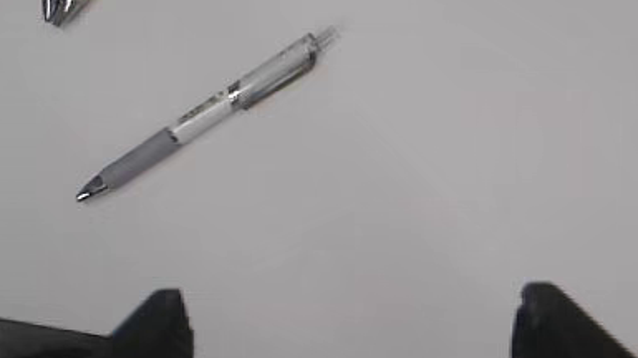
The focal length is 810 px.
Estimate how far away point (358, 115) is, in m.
0.401
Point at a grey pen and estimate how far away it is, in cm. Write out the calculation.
Position in the image: (297, 58)
Opposite edges: (81, 200), (336, 33)
Apparent size = √((336 − 81)² + (200 − 33)²) = 305 px
Real size ≈ 14.9 cm
Distance from the camera = focal length × real size / apparent size = 810 × 14.9 / 305 = 39.6 cm
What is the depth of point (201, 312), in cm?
38.7
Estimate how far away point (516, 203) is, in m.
0.389
